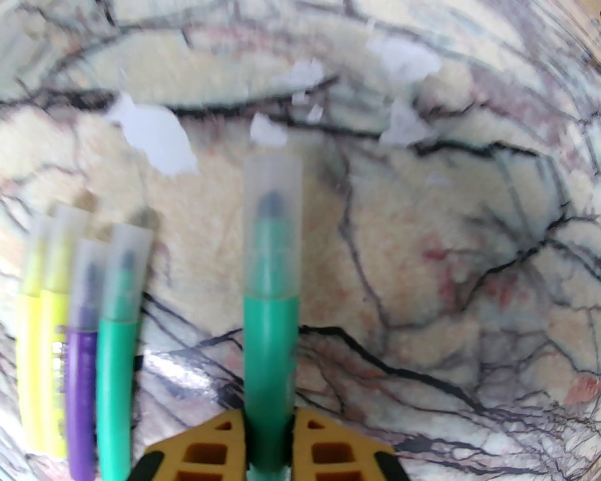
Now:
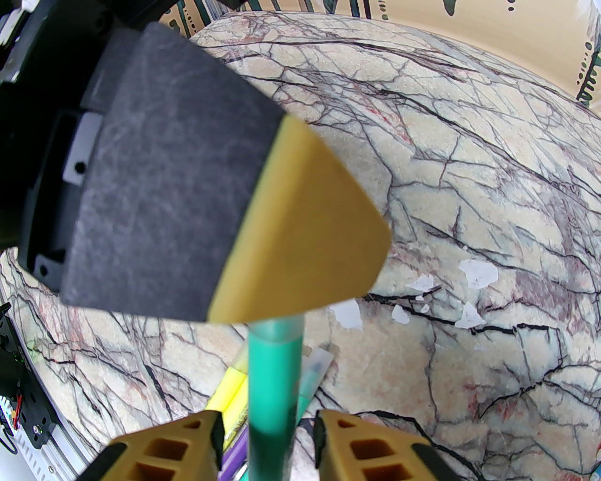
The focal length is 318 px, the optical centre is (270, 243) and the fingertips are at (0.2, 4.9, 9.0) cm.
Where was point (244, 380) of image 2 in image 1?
[39, 308]
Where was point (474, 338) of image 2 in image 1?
[424, 163]
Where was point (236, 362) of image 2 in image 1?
[24, 281]
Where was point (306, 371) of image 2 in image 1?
[112, 272]
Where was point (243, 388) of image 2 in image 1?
[42, 321]
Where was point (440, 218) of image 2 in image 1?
out of view
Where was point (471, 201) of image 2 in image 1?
out of view
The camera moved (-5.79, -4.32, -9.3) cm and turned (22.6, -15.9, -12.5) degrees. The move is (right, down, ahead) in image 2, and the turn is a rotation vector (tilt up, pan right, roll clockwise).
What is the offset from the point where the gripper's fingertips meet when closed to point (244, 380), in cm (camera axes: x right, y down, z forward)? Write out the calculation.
In image 1: (39, 308)
Lens distortion: too large to triangulate
Depth by eye: about 20.4 cm
Right of the camera: about -1.8 cm
Down from the camera: about 9.5 cm
Offset = (right, down, depth) - fingertips = (-1.8, 9.5, 20.4) - (0.2, 4.9, 9.0) = (-2.0, 4.6, 11.4) cm
Would closing now pinch that exact spot? no
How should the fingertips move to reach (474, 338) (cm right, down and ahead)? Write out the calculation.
In image 1: (424, 163)
Lens distortion: too large to triangulate
Depth by eye: about 18.3 cm
Right of the camera: about 14.8 cm
Down from the camera: about 6.9 cm
Offset = (right, down, depth) - fingertips = (14.8, 6.9, 18.3) - (0.2, 4.9, 9.0) = (14.6, 2.0, 9.3) cm
Would closing now pinch that exact spot? no
